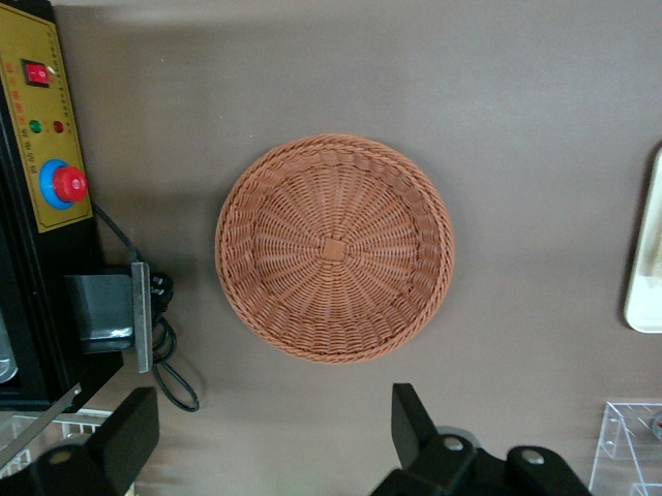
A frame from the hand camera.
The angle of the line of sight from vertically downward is 16 deg.
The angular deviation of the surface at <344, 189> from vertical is 89 deg.
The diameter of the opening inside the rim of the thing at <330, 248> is 27.4 cm.
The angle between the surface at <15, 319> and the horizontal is 2 deg.
